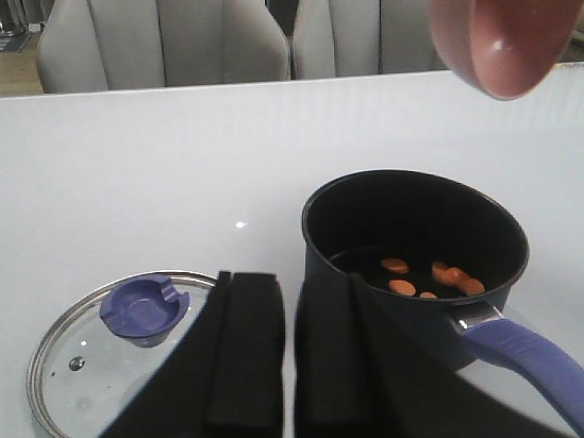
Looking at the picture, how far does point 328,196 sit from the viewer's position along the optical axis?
456 millimetres

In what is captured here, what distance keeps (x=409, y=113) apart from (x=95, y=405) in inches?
24.29

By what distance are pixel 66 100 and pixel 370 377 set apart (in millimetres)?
839

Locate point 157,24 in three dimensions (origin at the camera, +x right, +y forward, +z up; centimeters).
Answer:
(-28.5, 109.3, 41.3)

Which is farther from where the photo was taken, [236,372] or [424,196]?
[424,196]

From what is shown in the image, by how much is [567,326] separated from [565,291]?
0.046m

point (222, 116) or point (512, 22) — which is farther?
point (222, 116)

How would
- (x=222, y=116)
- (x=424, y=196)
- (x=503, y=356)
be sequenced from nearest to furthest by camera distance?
(x=503, y=356) < (x=424, y=196) < (x=222, y=116)

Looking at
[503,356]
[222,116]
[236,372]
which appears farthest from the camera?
[222,116]

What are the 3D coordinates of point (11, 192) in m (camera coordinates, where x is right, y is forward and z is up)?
(-0.318, 0.596, 0.030)

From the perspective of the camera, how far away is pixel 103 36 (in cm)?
103.6

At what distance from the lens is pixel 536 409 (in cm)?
37.9

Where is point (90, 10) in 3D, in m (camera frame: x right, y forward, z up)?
(-0.396, 1.012, 0.412)

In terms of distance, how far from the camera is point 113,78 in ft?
3.513

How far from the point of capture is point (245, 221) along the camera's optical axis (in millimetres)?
560

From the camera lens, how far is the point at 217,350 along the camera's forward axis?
8.5cm

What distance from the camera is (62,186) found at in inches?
23.98

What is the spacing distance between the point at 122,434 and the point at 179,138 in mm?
677

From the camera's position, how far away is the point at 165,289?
38.9cm

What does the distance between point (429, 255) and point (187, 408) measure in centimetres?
44.8

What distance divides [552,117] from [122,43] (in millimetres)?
820

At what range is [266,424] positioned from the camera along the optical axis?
0.237 ft
